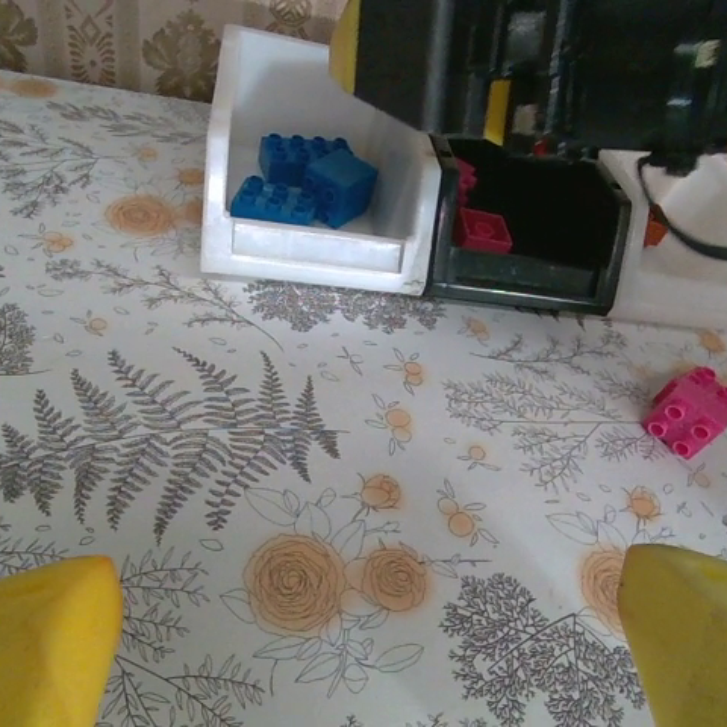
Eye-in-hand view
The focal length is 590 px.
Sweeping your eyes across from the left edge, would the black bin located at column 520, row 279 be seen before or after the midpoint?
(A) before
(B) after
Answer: B
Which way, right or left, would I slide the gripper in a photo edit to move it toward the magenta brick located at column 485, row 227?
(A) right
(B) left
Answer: A
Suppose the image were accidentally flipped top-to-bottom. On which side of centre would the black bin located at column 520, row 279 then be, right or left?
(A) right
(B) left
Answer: A
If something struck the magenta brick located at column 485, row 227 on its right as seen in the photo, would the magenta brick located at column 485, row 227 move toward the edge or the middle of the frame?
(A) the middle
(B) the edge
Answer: A
